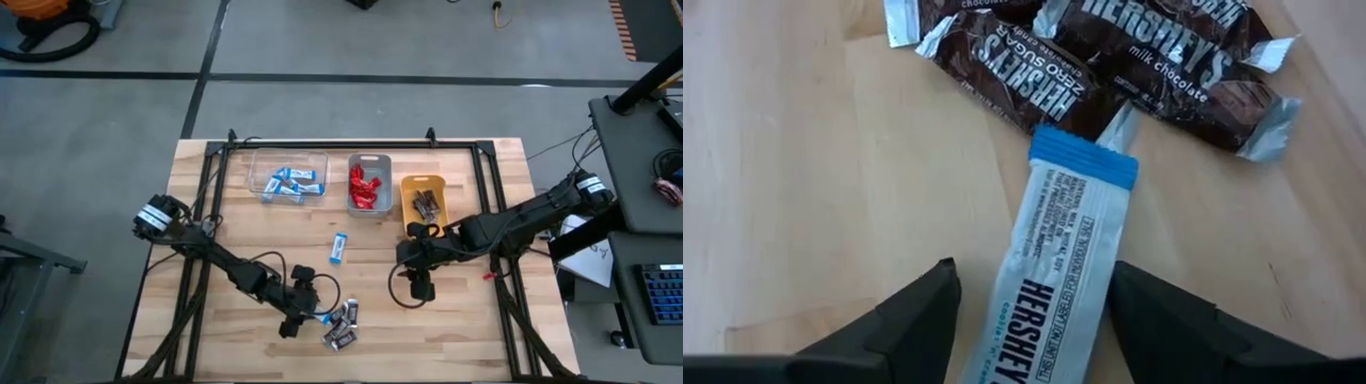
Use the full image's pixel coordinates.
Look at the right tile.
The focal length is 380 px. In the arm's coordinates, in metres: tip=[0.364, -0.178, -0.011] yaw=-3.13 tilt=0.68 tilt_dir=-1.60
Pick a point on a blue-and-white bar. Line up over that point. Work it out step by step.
Blue-and-white bar: pixel (1056, 277)
Spot straight below the gripper: (1033, 277)
Error right in the image: about 0.005 m
Error up in the image: about -0.002 m
Image right, in the arm's axes = (cos(yaw), sin(yaw)) = (cos(-3.13), sin(-3.13)) = (-1.000, -0.012)
Image up, in the arm's axes = (-sin(yaw), cos(yaw)) = (0.012, -1.000)
Move = error right * image right + error up * image up = 0.005 * (-1.000, -0.012) + (-0.002) * (0.012, -1.000) = (-0.005, 0.002) m
Goal = tip + move = (0.364, -0.178) + (-0.005, 0.002) = (0.359, -0.176) m
Distance to move = sqrt((-0.005)^2 + 0.002^2) = 0.005 m
Lined up already (within 0.02 m)? 0.005 < 0.02, so yes
